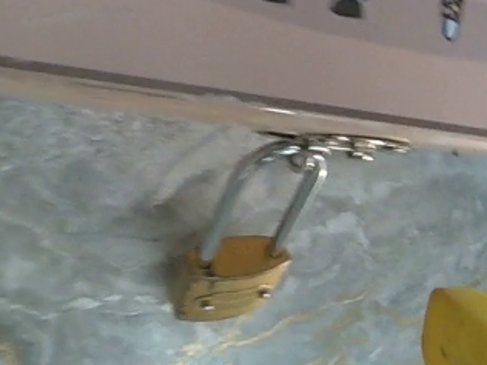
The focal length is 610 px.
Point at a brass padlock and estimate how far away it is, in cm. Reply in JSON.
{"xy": [227, 277], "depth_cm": 16.2}
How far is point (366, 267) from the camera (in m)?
0.209
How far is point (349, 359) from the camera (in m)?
0.207
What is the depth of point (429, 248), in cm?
22.0
